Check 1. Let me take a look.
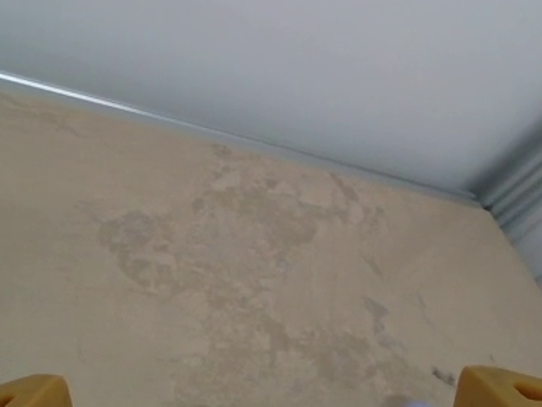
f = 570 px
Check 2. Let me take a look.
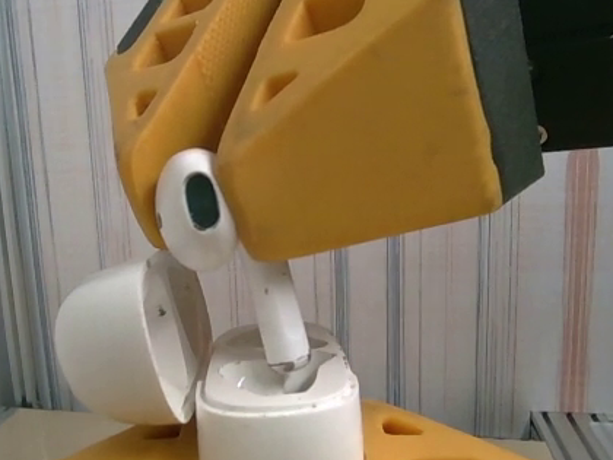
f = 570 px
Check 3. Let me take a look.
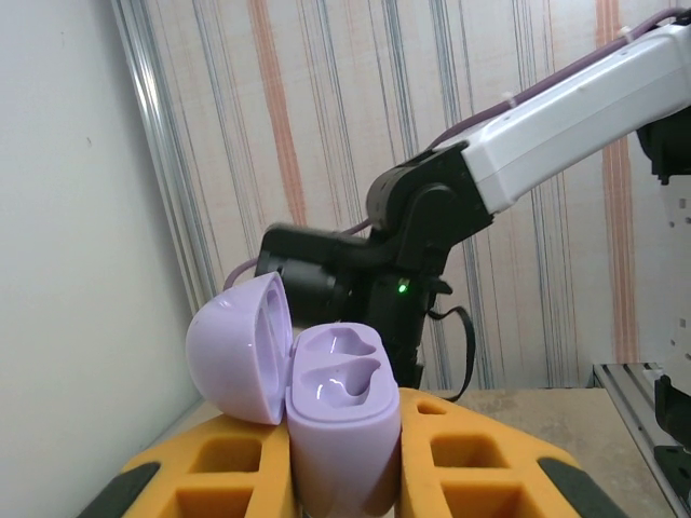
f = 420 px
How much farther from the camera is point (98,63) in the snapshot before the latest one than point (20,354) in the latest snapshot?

16.3 cm

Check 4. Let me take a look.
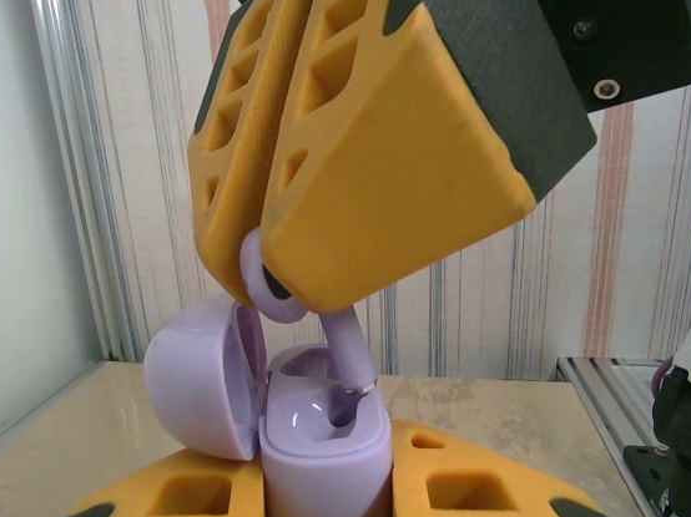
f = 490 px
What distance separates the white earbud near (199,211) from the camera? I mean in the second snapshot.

about 6.8 cm

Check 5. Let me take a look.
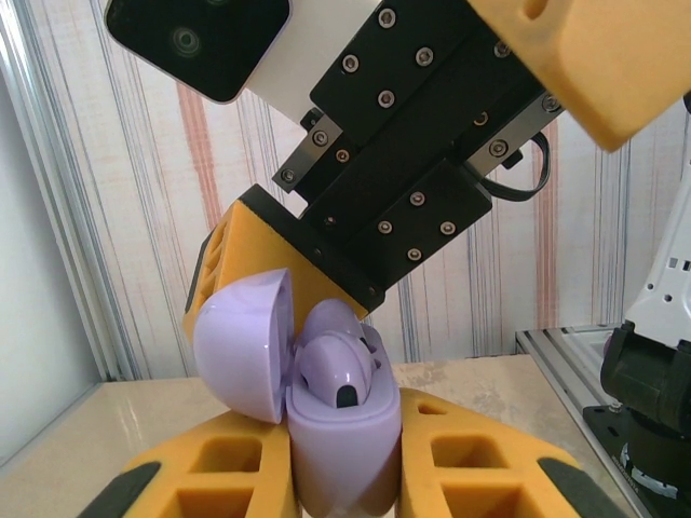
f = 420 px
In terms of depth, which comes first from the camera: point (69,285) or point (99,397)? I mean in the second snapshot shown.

point (99,397)

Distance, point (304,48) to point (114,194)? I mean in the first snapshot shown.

about 31.7 cm

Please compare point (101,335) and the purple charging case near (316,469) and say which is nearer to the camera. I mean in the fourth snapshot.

the purple charging case near (316,469)

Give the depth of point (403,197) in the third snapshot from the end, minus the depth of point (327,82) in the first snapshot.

-46.4 cm

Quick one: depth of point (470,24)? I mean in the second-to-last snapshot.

about 6.5 cm

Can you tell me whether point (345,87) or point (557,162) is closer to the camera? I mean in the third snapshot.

point (557,162)

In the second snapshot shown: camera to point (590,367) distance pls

about 75.6 cm

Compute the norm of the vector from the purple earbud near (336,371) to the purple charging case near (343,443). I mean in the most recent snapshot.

about 1.1 cm

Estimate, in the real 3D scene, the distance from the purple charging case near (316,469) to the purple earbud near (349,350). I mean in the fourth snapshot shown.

about 2.0 cm

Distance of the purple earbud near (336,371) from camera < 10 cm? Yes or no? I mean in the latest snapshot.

yes

